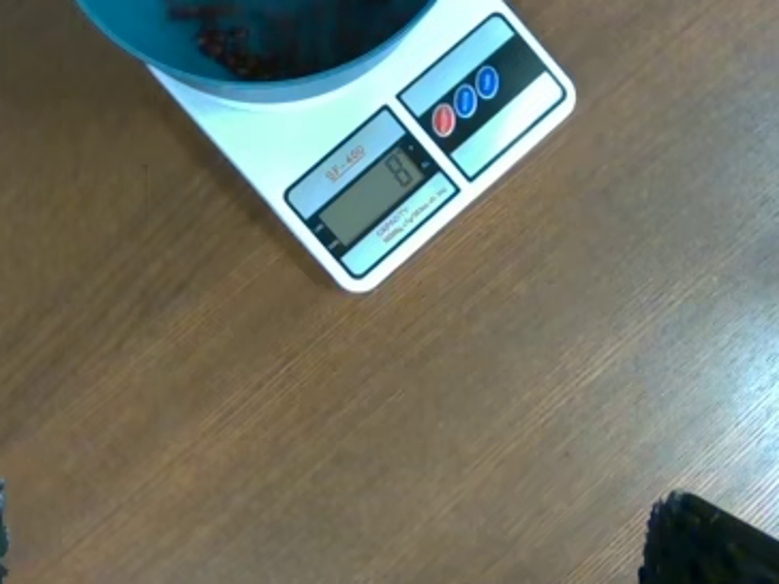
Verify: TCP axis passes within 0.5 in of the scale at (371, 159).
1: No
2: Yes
1
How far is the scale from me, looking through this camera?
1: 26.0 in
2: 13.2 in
2
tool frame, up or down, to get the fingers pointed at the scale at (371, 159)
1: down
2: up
1
